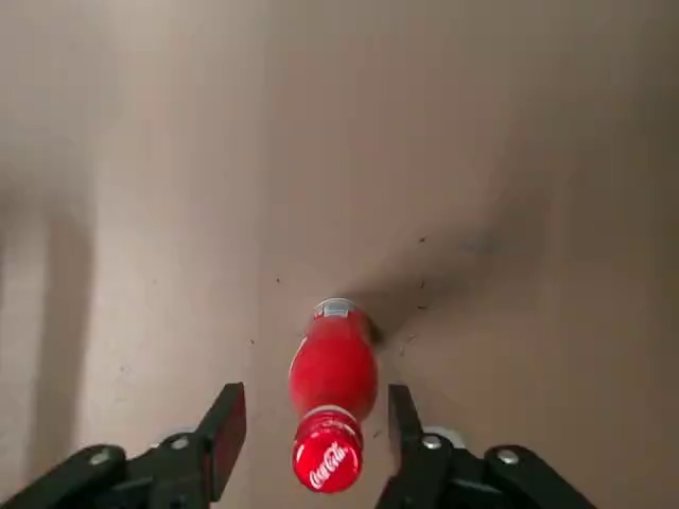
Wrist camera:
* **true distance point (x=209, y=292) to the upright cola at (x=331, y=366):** 16.7 centimeters.
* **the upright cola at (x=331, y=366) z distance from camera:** 21.2 centimeters.
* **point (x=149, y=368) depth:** 34.8 centimeters.
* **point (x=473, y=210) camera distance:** 32.9 centimeters.
